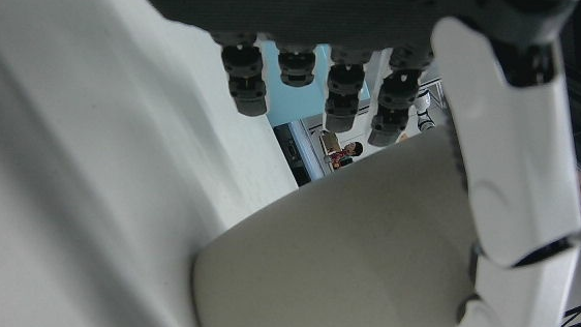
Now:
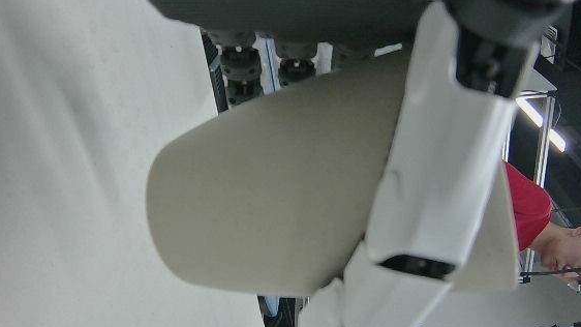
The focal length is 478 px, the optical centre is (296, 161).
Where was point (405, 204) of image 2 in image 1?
moved
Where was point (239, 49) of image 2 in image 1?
on the gripper
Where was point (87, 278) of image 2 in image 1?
out of view
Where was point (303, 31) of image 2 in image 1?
on the gripper
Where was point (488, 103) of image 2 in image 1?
moved
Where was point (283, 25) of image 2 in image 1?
on the gripper
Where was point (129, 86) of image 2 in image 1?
hidden
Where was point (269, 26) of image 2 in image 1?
on the gripper
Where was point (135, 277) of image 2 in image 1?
out of view
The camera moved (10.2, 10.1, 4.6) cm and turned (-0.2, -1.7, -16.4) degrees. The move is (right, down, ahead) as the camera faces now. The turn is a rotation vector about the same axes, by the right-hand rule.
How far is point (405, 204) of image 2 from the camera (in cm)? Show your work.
In image 1: it moved, so can't triangulate
Estimated depth ≈ 8.4 cm
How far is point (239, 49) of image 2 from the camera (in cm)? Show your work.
In image 1: it moves with the camera, so can't triangulate
Estimated depth ≈ 15.3 cm
